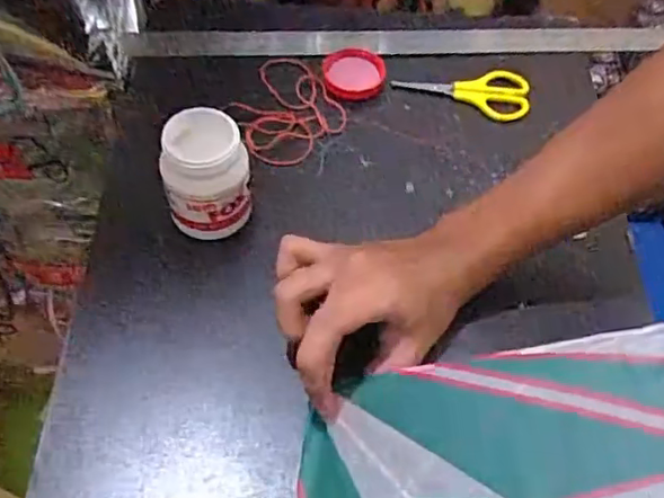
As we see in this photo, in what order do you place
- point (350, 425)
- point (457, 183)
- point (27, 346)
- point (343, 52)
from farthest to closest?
1. point (27, 346)
2. point (343, 52)
3. point (457, 183)
4. point (350, 425)

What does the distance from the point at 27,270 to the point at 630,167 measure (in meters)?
0.695

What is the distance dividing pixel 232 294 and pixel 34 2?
0.298 metres

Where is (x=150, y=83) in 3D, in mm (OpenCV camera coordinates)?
(-167, -152, 634)

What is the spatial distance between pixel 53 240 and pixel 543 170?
1.868 ft

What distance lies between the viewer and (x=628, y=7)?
137.2 centimetres

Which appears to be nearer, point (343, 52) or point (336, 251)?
point (336, 251)

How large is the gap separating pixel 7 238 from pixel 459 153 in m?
0.522

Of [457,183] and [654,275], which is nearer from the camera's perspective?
[457,183]

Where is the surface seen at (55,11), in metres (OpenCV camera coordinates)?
(-0.228, -0.196, 0.568)

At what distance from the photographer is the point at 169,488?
405mm

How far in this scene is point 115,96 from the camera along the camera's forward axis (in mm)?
641

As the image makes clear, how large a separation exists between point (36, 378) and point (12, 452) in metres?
0.114

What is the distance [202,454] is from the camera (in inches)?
16.42

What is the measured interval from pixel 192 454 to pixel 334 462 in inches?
3.43

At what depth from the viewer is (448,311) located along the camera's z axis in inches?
17.06

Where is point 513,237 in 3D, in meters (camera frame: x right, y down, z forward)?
(0.111, -0.007, 0.420)

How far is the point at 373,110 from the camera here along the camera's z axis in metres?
0.571

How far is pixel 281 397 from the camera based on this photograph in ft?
1.436

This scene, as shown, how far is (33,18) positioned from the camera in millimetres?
564

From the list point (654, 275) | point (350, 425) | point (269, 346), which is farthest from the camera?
point (654, 275)

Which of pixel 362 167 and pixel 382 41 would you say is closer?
pixel 362 167

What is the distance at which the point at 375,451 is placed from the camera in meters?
0.390
